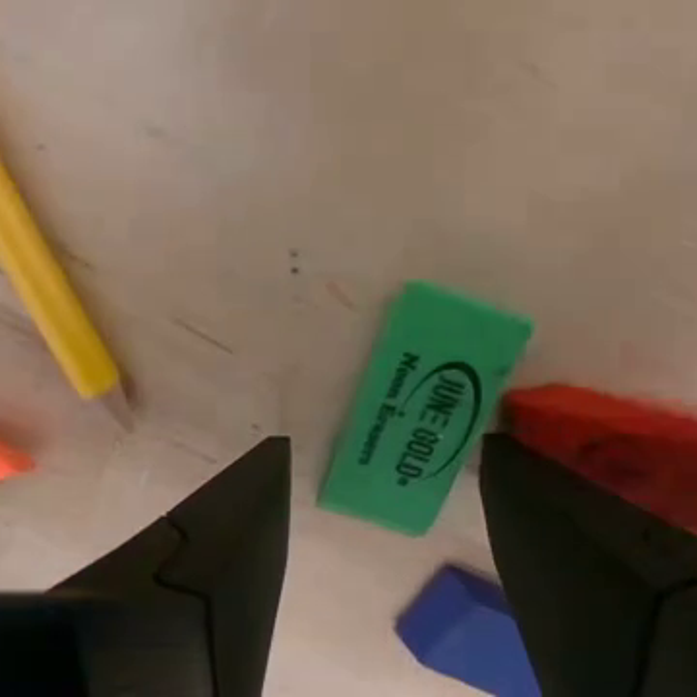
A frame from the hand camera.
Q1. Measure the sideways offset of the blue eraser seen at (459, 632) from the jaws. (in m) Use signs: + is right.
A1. +0.012

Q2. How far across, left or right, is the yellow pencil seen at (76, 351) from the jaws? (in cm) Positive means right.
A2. -5.0

